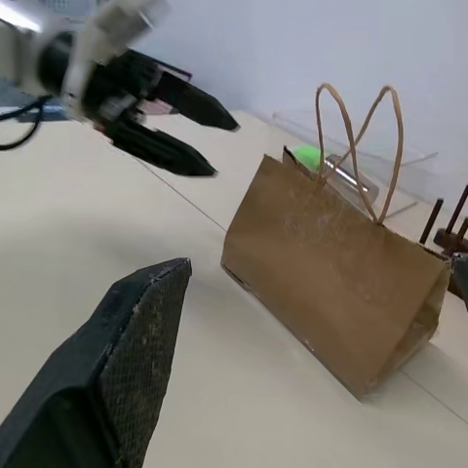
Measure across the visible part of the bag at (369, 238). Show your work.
True size ≈ 16.8 cm
Opposite edges: (292, 163), (440, 307)
Size in pixels = √((440 − 292)² + (307 − 163)²) = 206 px
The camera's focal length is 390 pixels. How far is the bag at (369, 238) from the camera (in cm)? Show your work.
Distance = focal length × true size ÷ size in pixels = 390 × 16.8 ÷ 206 = 31.8 cm
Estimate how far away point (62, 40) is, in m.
0.262
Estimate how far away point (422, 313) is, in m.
0.270
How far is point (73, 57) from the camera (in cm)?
24.3
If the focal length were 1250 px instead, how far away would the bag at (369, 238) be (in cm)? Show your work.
Distance = focal length × true size ÷ size in pixels = 1250 × 16.8 ÷ 206 = 101.9 cm
